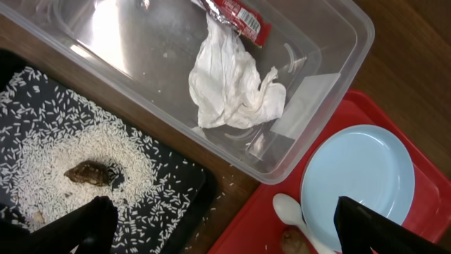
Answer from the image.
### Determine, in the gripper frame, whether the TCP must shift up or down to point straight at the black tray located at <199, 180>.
For pointing at the black tray located at <199, 180>, the required vertical shift in gripper coordinates is down.

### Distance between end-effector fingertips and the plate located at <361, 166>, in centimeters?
Estimated at 31.7cm.

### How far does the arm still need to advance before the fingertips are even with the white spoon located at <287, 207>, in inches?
6.5in.

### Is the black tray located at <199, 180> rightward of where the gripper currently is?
nope

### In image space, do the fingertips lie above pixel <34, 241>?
Yep.

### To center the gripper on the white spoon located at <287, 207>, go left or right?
Going by the photo, right.

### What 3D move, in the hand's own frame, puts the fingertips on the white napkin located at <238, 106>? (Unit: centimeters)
It's 1.5cm to the right, 2.4cm down and 18.3cm forward in the gripper's frame.

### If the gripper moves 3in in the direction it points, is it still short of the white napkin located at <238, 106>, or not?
yep

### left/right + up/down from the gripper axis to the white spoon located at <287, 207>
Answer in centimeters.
Aligning the claw with the white spoon located at <287, 207> in the gripper's frame takes 8.6cm to the right and 16.6cm down.

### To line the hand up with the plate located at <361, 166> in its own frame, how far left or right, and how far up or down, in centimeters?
Aligning the claw with the plate located at <361, 166> in the end effector's frame takes 20.2cm to the right and 12.8cm down.

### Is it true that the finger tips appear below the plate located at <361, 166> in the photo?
Yep.

